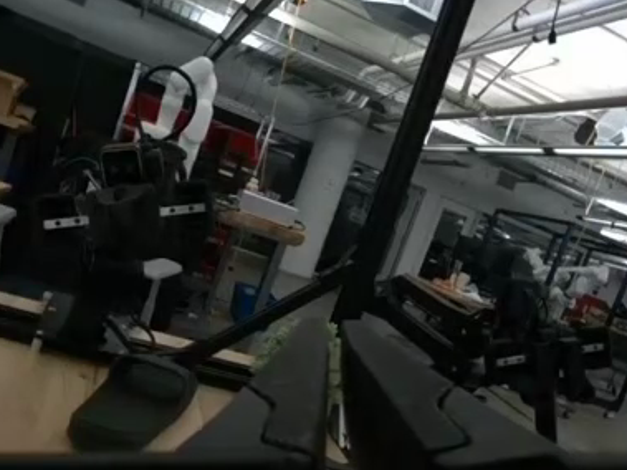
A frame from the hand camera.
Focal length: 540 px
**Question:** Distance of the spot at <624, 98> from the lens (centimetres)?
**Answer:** 418.1 centimetres.

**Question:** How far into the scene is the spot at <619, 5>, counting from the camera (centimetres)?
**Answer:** 289.8 centimetres.

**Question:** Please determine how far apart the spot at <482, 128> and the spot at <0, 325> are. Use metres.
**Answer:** 4.932 metres.

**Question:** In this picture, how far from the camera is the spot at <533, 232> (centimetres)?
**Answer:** 454.5 centimetres.

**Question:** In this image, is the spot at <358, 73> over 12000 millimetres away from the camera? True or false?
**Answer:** False.

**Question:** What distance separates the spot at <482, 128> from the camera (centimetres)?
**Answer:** 507.2 centimetres.

